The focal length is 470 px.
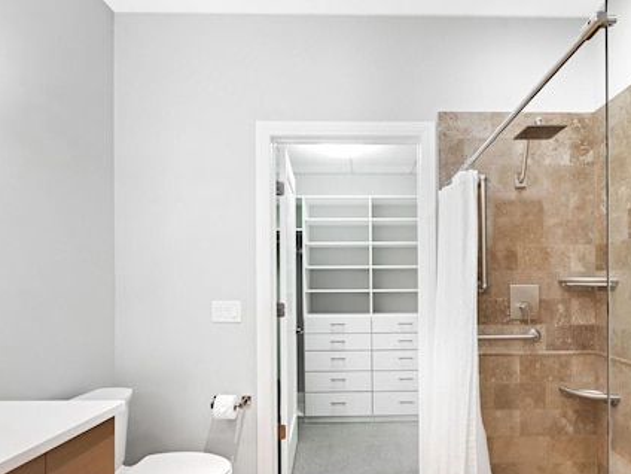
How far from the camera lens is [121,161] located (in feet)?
8.83

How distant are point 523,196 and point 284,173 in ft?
4.56

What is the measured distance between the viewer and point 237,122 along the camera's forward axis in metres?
2.65

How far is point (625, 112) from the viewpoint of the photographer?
890mm

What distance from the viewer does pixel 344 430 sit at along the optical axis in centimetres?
392

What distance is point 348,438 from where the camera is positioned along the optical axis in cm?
366

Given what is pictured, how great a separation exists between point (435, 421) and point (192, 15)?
8.13 ft

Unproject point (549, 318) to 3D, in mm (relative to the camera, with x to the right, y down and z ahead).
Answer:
(1244, 429, 2308)

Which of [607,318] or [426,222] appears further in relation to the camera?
[426,222]

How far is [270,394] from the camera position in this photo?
8.22ft

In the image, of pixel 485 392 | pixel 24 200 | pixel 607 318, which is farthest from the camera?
pixel 485 392

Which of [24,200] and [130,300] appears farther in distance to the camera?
[130,300]

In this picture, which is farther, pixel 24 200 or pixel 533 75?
pixel 533 75

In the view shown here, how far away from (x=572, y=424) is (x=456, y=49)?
2120 millimetres

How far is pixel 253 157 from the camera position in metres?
2.63

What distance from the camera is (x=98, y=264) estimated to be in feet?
8.23

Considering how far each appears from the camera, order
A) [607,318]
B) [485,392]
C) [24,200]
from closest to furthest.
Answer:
[607,318], [24,200], [485,392]

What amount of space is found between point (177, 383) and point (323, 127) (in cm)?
158

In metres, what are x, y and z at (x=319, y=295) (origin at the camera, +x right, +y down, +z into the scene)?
(0.06, 0.61, 4.75)

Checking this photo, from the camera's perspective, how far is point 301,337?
446 cm

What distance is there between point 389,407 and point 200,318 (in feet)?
7.49

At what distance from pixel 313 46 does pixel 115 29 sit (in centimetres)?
105

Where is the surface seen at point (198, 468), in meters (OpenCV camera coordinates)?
(-0.51, 1.03, 2.08)
